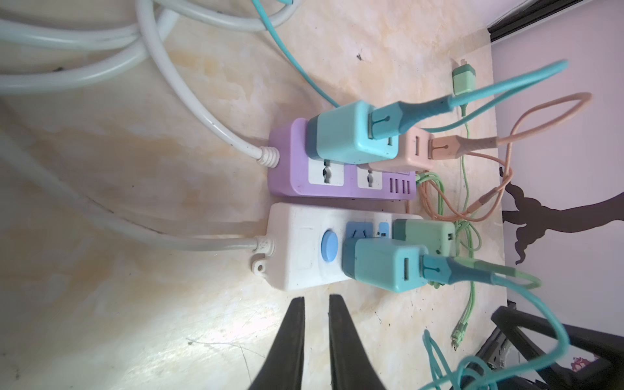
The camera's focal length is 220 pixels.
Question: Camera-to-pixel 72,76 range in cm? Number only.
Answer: 9.4

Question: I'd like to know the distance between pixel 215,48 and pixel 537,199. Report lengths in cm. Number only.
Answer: 79.6

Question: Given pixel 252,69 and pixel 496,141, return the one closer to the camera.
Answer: pixel 496,141

